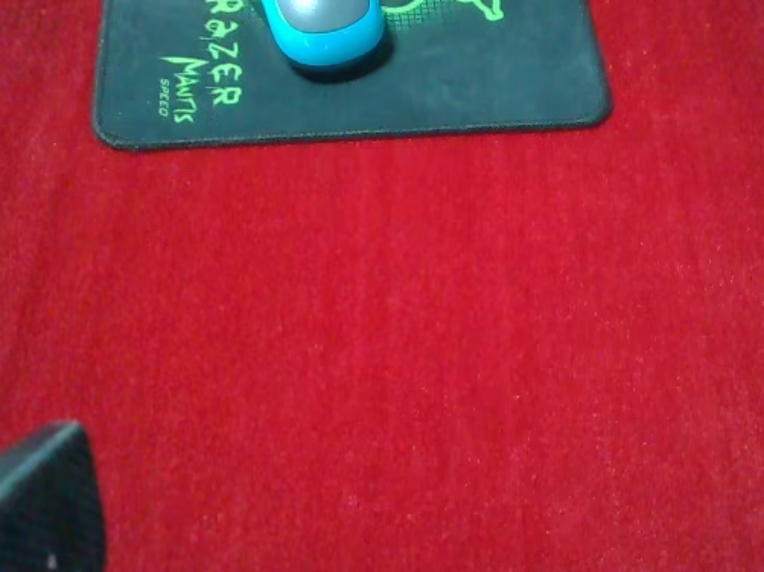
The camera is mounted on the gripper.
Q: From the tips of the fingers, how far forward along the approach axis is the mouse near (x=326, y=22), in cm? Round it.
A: 34 centimetres
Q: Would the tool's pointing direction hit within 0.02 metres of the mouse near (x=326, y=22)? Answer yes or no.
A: No
